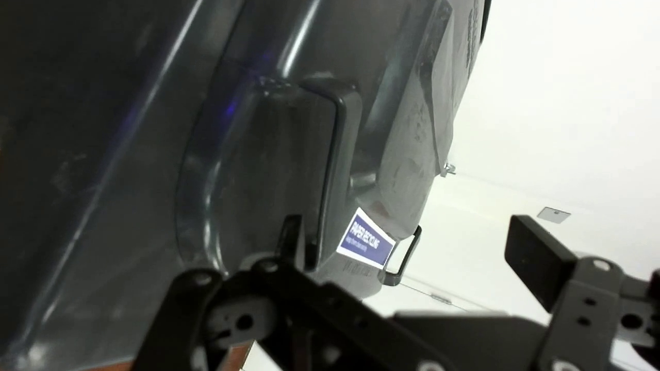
Find the depth of pixel (472, 163).
Answer: 191.2 centimeters
Is the linkage located at (340, 319) or is the raised lip located at (343, 150) the farther one from the camera?
Answer: the raised lip
which one closer to camera, pixel (419, 22) or pixel (561, 210)?
Answer: pixel (419, 22)
which of pixel (410, 74) and pixel (113, 40) does the camera see from farther away
Answer: pixel (410, 74)
